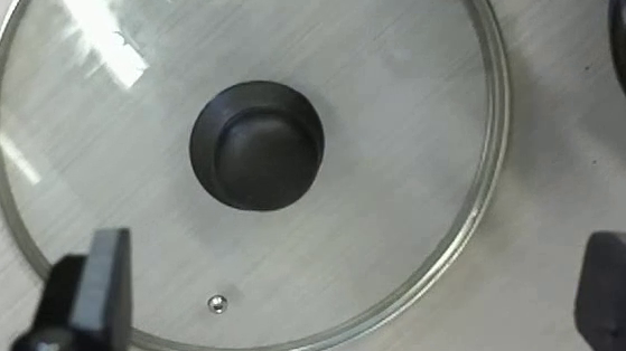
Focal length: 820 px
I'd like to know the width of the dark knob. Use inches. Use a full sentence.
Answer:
The breadth of the dark knob is about 2.3 inches.
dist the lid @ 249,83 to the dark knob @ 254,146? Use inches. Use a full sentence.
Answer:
A straight line from the lid @ 249,83 to the dark knob @ 254,146 would be 1.4 inches long.
